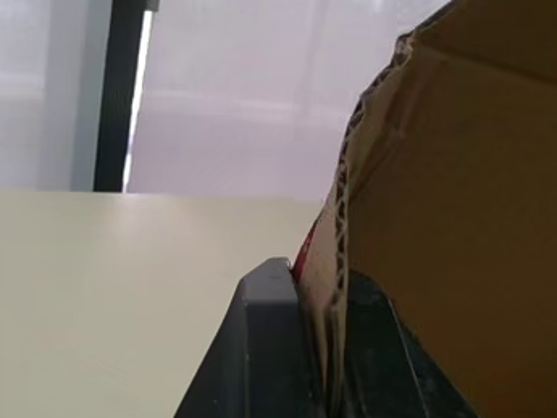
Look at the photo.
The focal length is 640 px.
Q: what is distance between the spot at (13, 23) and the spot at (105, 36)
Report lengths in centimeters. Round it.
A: About 10 centimeters.
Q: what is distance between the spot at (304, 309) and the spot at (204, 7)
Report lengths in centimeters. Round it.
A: About 74 centimeters.
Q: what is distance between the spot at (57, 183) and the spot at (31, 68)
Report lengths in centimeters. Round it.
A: About 14 centimeters.
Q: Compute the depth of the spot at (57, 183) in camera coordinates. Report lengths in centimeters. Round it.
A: The depth is 75 centimeters.
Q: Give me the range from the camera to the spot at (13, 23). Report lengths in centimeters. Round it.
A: 67 centimeters or so.
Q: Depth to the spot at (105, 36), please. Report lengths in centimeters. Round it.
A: Roughly 72 centimeters from the viewpoint.
